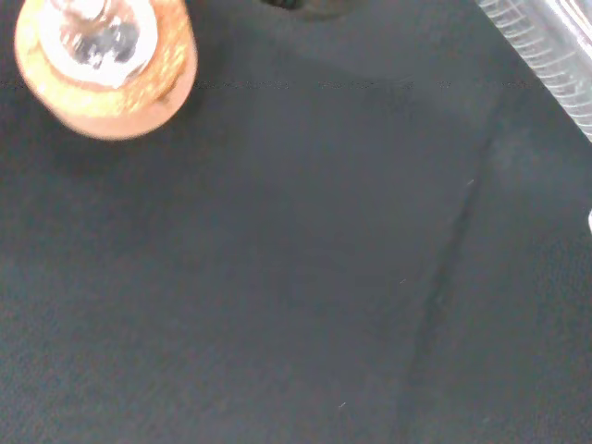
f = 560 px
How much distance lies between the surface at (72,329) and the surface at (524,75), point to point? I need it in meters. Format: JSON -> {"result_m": 0.266}
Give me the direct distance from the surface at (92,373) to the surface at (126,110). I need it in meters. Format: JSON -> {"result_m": 0.123}
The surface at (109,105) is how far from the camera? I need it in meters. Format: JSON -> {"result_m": 0.258}
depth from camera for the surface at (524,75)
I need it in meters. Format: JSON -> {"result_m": 0.308}
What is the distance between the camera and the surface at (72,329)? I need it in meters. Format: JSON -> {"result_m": 0.269}
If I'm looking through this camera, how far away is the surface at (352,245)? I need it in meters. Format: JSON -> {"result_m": 0.286}
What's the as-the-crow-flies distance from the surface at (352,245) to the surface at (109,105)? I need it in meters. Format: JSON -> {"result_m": 0.133}
